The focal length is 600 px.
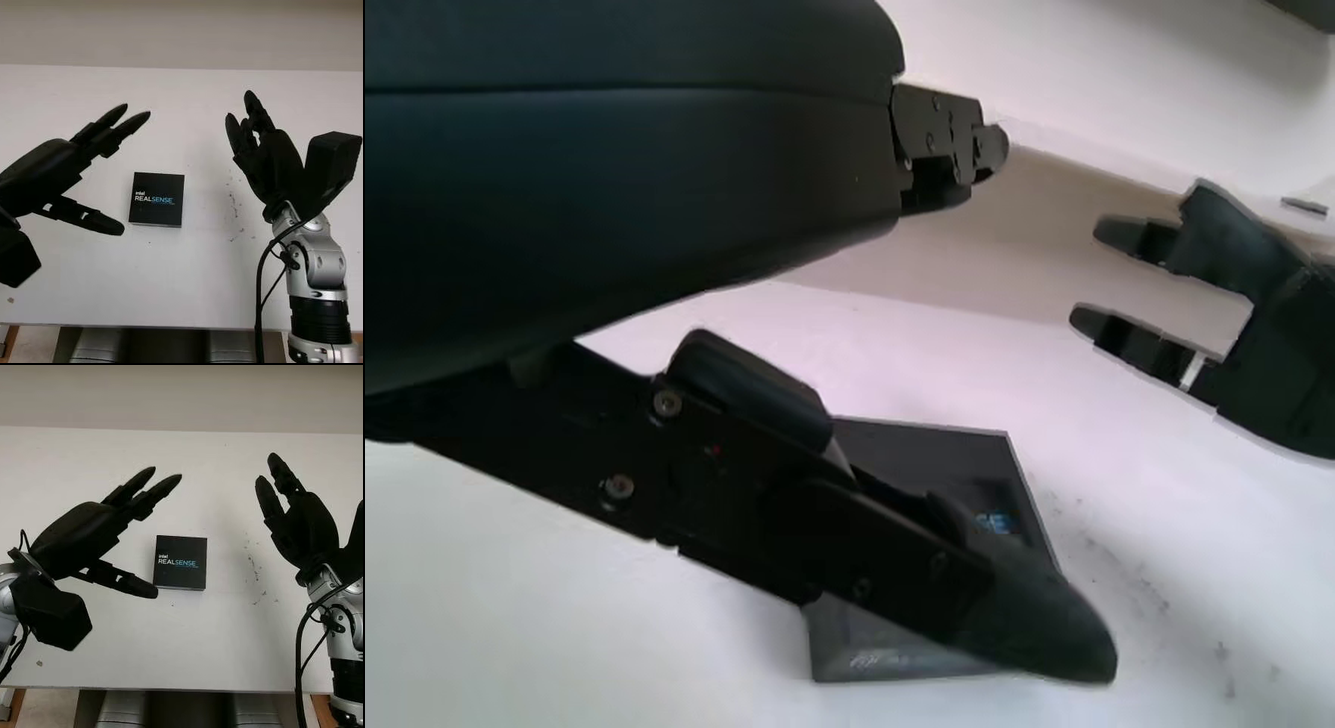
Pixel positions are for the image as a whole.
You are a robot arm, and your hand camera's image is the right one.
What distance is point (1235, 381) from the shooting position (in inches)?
10.97

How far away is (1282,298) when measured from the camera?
0.827ft

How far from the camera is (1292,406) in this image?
25.8 cm
